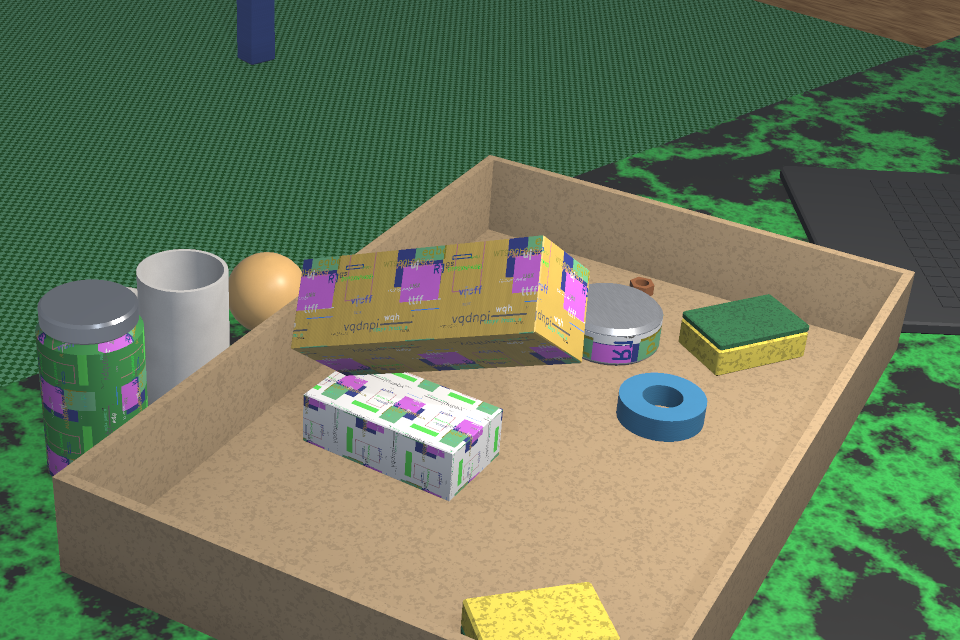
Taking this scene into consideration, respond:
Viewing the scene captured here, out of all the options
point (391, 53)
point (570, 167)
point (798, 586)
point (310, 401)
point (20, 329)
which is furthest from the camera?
point (391, 53)

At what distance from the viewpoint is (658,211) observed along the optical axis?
4.476ft

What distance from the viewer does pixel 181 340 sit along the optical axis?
1121 mm

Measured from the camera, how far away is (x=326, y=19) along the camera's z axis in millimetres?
3770

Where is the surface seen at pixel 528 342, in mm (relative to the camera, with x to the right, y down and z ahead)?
(32, 15, 1011)

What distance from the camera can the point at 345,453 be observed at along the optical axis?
1121 mm

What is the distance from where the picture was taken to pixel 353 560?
1.024 meters

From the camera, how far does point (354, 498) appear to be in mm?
1083

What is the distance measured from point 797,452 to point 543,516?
0.594ft

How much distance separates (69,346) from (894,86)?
1194mm

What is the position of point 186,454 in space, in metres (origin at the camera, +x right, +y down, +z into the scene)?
(-0.207, 0.095, 1.084)

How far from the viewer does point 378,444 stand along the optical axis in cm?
109.9

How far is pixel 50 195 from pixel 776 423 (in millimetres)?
1963

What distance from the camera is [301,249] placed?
272.9 centimetres

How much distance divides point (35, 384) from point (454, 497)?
0.346 m

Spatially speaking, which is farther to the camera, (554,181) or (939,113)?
(939,113)

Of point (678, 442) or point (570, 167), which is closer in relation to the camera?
point (678, 442)
